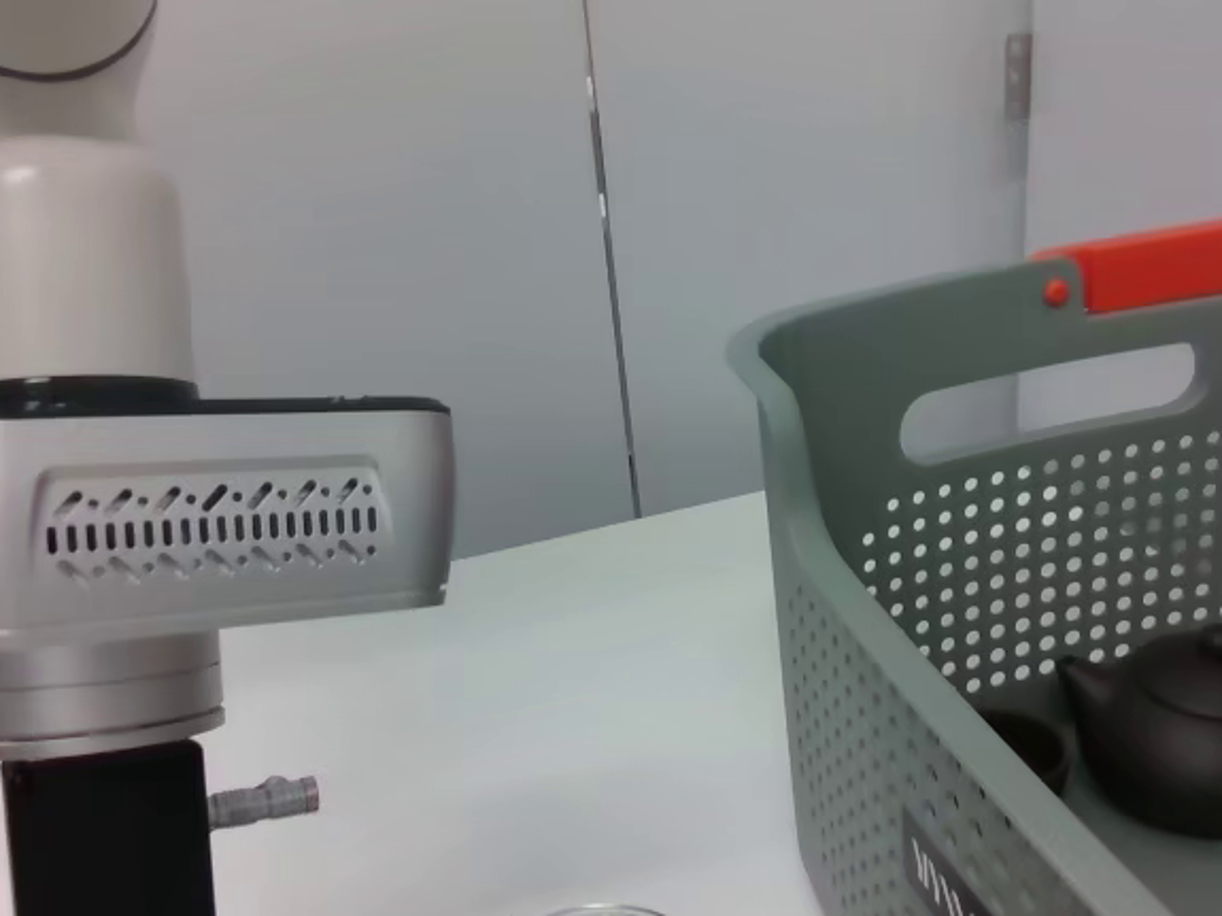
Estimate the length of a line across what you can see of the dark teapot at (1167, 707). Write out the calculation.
Physical span ≈ 6.8 cm
Edges: (1167, 634), (1167, 832)
Span in pixels = 832 − 634 = 198 px
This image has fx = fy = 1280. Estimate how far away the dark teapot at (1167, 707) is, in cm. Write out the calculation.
Depth = focal length × physical span / span in pixels = 1280 × 6.8 / 198 = 44.0 cm
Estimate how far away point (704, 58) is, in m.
0.701
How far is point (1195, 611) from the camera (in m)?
0.487
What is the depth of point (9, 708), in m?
0.278
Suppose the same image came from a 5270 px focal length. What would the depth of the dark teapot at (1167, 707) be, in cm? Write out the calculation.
Depth = focal length × physical span / span in pixels = 5270 × 6.8 / 198 = 181.0 cm
